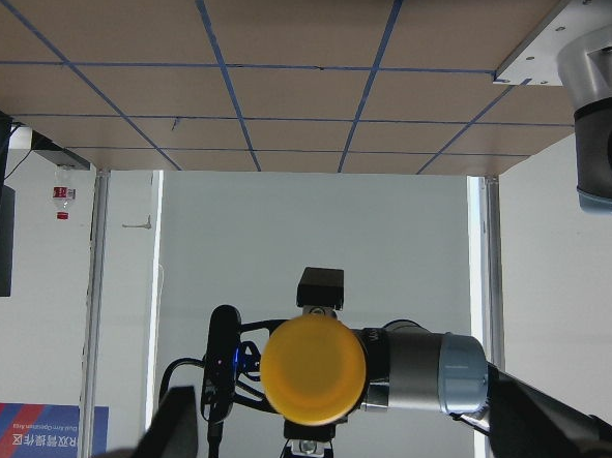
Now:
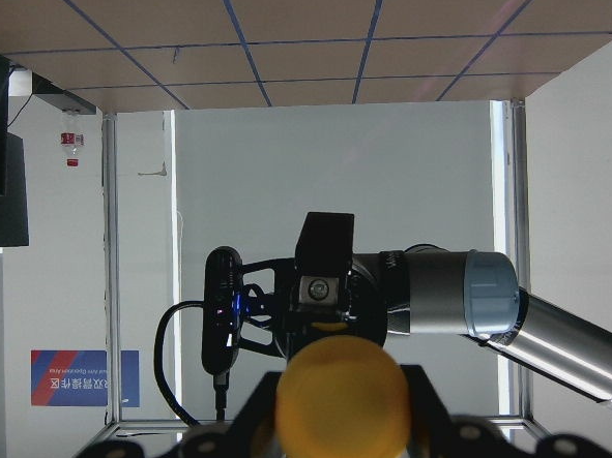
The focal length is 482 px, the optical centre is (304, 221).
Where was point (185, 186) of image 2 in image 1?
[169, 240]
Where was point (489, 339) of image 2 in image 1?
[462, 414]
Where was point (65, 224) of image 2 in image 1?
[45, 273]
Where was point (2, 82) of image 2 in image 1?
[4, 139]
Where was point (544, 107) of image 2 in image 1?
[515, 183]
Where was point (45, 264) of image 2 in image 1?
[19, 312]
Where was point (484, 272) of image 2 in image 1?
[457, 354]
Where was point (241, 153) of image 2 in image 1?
[227, 210]
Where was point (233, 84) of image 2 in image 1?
[226, 151]
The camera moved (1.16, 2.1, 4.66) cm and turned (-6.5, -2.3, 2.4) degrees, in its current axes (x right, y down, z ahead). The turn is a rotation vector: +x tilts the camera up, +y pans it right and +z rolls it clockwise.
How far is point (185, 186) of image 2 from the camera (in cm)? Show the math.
Match in image 1: (169, 240)
Lens distortion: small
Corrected for the turn = (169, 240) rotated by (6.5, 2.3, -2.4) degrees = (189, 191)
Parallax in y = 191 - 186 = 5 px, too small to triangulate
Estimated depth ≈ 255.6 cm
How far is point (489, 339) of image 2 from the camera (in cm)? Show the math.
Match in image 1: (462, 414)
Lens distortion: small
Corrected for the turn = (462, 414) rotated by (6.5, 2.3, -2.4) degrees = (484, 348)
Parallax in y = 348 - 339 = 9 px, too small to triangulate
Estimated depth ≈ 50.7 cm
